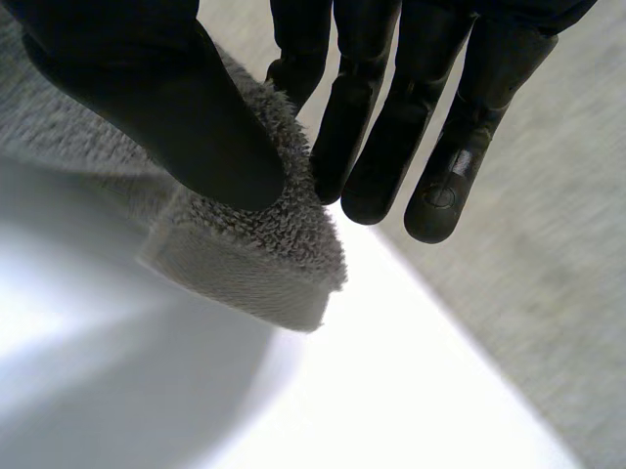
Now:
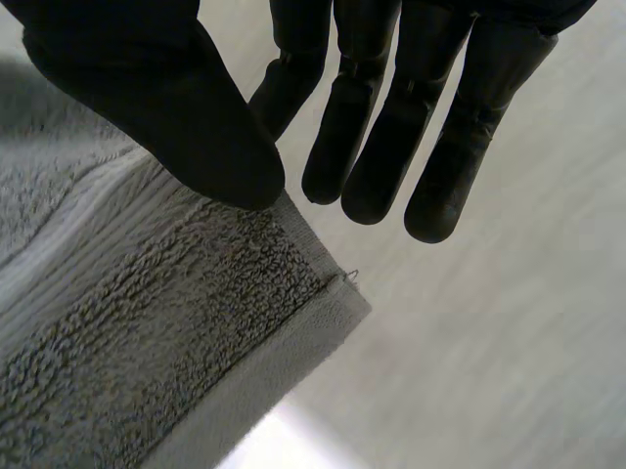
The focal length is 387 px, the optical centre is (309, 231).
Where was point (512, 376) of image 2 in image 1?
out of view
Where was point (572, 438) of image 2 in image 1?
out of view
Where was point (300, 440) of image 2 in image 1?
[469, 338]
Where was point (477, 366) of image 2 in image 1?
out of view
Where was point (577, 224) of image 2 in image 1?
out of view
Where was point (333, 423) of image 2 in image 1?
[504, 329]
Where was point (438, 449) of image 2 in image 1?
[617, 374]
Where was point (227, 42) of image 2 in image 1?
out of view
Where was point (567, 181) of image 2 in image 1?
out of view
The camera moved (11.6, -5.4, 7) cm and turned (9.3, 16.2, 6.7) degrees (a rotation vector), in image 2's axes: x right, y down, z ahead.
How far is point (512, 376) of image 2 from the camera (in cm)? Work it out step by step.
Match in image 1: out of view, so can't triangulate
Depth ≈ 51.5 cm
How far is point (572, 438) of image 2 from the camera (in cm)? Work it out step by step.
Match in image 1: out of view, so can't triangulate
Depth ≈ 50.2 cm
